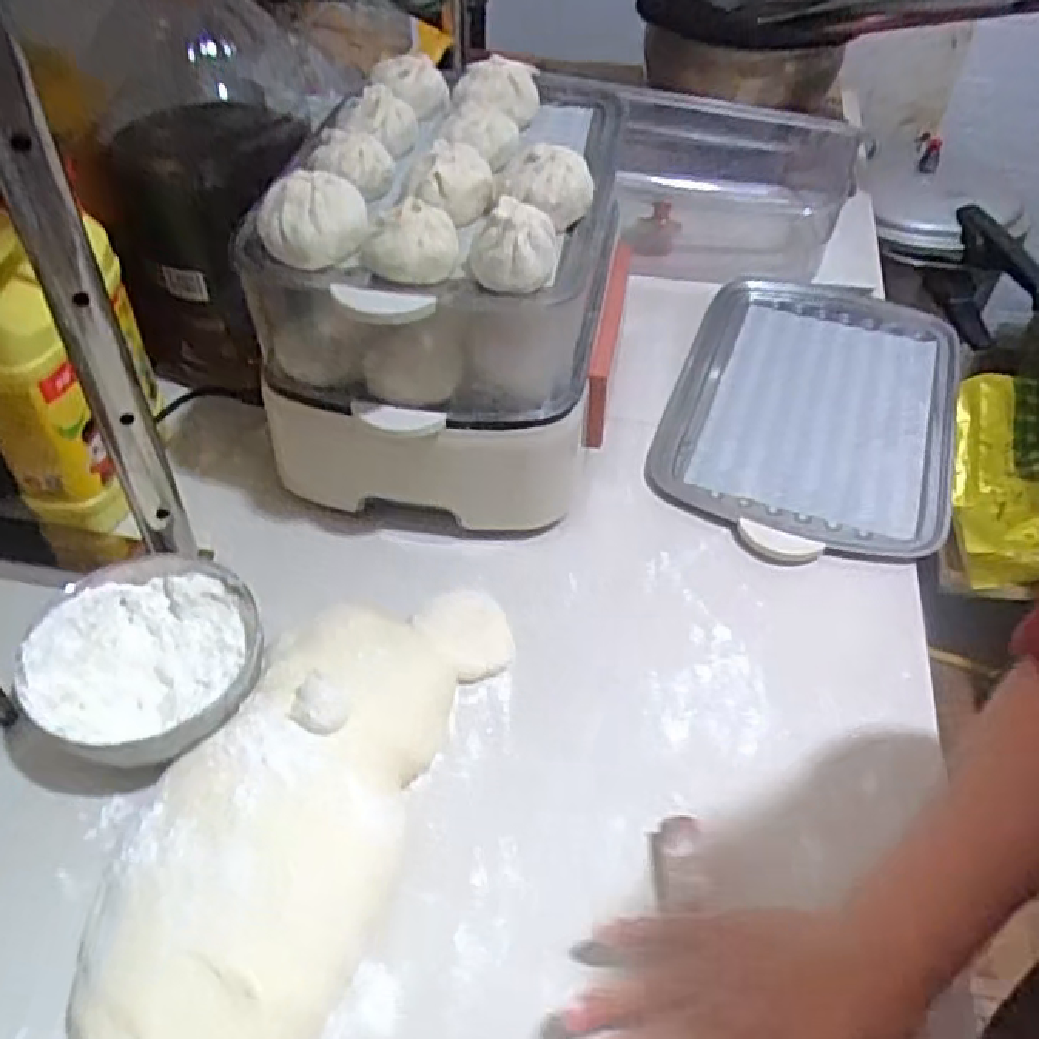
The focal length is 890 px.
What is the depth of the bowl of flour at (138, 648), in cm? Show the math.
Edge pixels: (15, 661), (262, 661)
Real size ≈ 15.6 cm
Size in the image = 262 − 15 = 247 px
Distance = focal length × real size / size in the image = 890 × 15.6 / 247 = 56.2 cm
